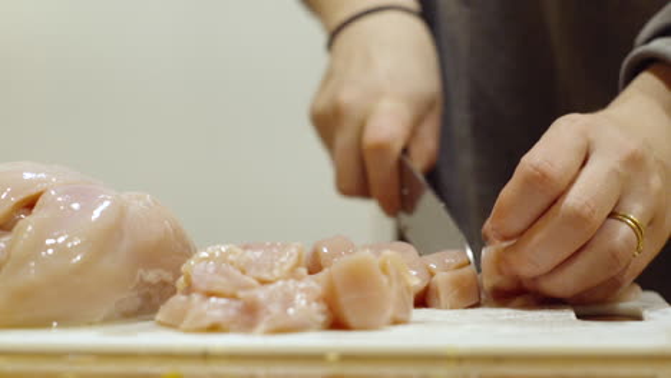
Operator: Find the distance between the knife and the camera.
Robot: 0.646 m.
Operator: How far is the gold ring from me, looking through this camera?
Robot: 0.515 m.
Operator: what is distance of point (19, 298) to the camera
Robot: 0.442 m.
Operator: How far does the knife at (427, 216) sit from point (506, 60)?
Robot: 0.250 m.
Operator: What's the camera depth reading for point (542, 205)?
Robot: 0.503 m.
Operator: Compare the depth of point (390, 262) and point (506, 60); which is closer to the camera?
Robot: Point (390, 262).
